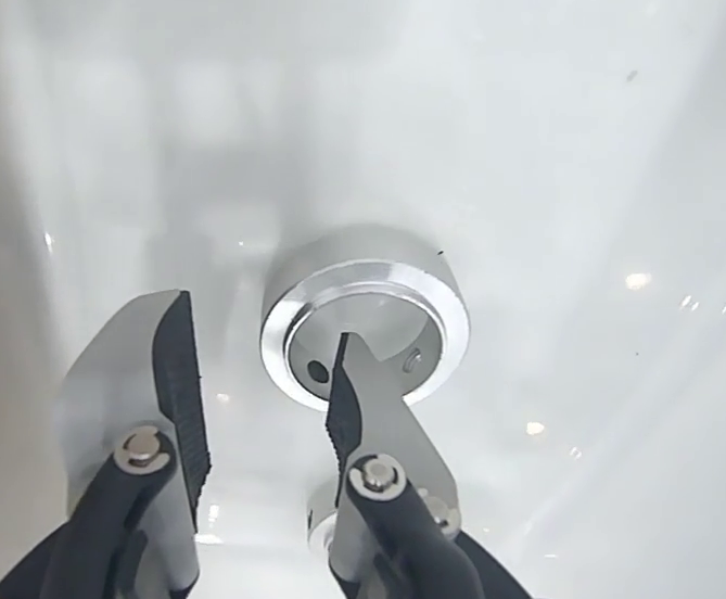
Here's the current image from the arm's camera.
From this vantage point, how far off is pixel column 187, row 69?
9.7 cm
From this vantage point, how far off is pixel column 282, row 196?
11.5 cm
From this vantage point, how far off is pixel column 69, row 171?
10.3 cm
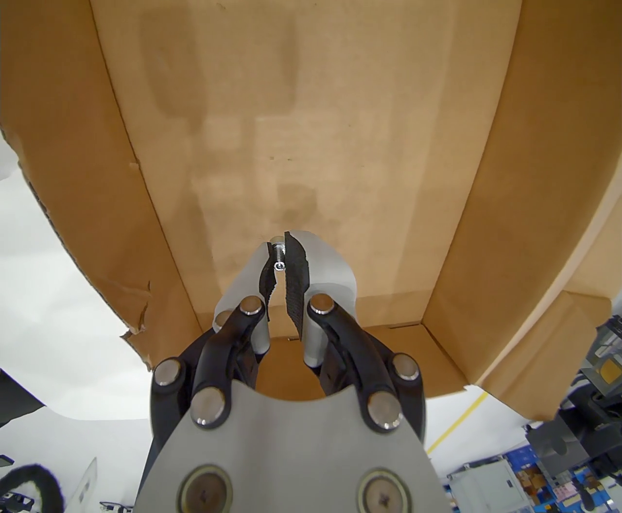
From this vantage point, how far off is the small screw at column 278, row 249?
12.7 cm
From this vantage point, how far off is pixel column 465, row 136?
13.1 cm
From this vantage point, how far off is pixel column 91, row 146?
9.1 cm
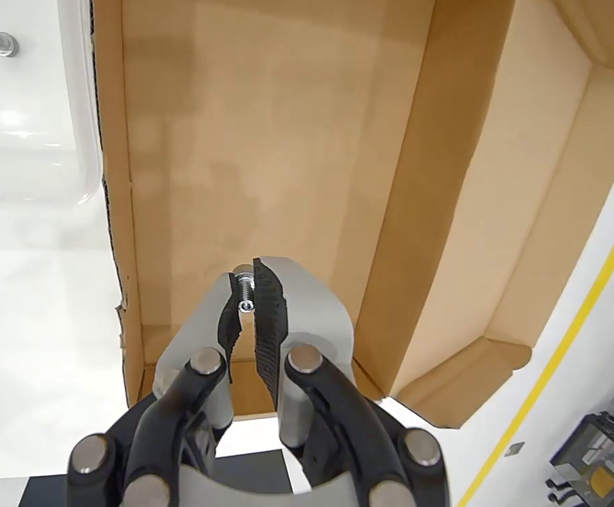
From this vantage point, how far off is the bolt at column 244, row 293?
12.3 cm
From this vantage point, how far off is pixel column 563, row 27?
24.7 cm
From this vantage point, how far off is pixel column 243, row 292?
12.3 cm
